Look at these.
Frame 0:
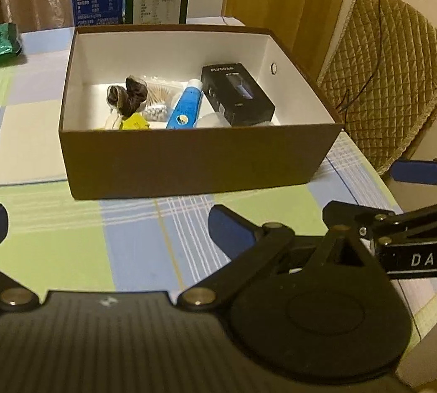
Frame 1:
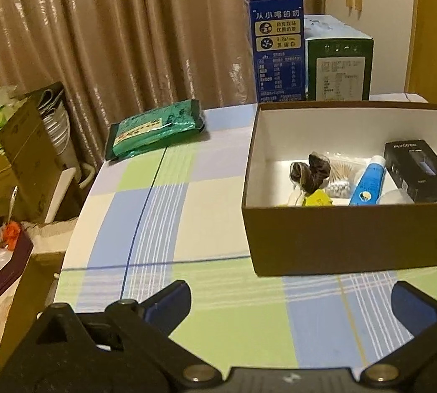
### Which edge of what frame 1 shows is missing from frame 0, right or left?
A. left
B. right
A

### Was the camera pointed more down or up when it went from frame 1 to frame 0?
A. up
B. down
B

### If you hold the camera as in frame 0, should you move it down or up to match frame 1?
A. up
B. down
A

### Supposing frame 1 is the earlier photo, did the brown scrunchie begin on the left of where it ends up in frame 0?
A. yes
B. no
B

